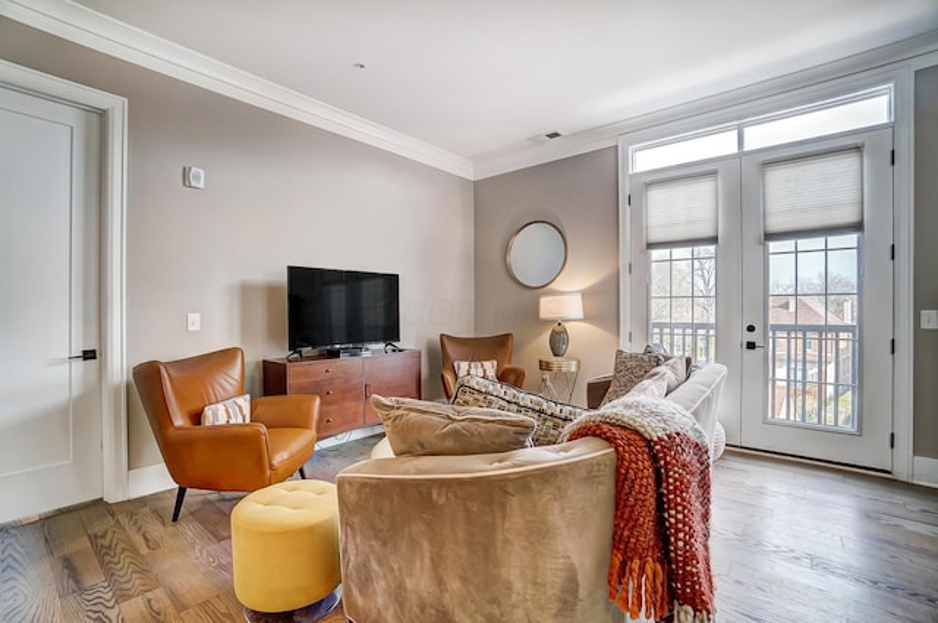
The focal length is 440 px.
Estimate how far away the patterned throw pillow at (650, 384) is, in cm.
182.5
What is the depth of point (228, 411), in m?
2.601
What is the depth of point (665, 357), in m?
2.843
